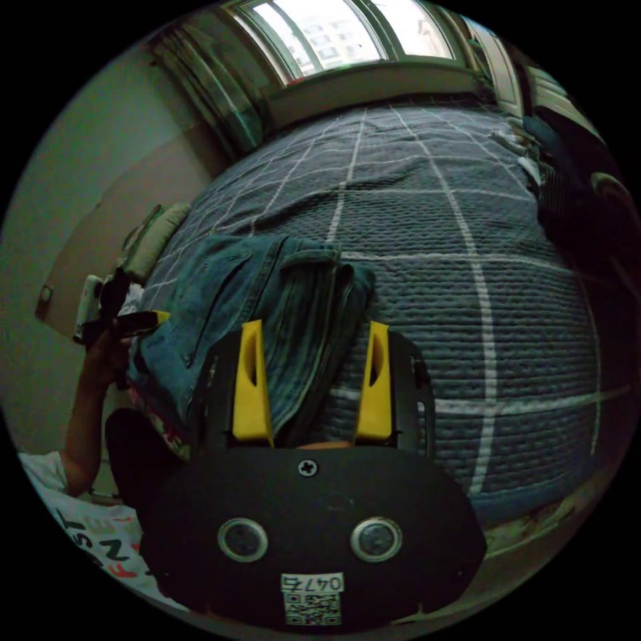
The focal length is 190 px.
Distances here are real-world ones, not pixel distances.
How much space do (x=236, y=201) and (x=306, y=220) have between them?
373 millimetres

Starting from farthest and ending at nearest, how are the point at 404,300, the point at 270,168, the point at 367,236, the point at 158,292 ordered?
the point at 270,168 > the point at 158,292 > the point at 367,236 > the point at 404,300

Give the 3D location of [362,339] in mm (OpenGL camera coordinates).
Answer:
(39, -12, -181)

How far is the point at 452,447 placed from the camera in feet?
0.371

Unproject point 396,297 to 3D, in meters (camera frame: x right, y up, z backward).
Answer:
(0.077, 0.031, -0.188)

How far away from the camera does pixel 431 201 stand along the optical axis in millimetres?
226

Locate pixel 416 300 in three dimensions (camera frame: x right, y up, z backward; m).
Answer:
(0.096, 0.027, -0.178)

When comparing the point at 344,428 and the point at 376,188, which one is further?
the point at 376,188

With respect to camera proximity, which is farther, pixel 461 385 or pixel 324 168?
pixel 324 168

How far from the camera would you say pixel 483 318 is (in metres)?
0.144

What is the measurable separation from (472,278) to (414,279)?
0.067 meters

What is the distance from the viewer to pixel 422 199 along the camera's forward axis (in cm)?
23.5

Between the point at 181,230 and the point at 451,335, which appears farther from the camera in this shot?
the point at 181,230

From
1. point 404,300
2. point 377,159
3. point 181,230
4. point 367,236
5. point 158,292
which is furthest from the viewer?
point 181,230

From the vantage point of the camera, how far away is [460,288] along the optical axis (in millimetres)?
164

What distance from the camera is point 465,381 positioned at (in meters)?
0.131

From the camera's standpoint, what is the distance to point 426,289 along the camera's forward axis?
0.179m

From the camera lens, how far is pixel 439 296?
17.1cm

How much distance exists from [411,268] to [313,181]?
1.144ft

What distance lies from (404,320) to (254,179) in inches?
28.89

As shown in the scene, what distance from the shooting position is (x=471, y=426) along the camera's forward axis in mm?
114

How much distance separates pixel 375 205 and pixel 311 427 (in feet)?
1.048

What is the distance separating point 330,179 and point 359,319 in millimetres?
359
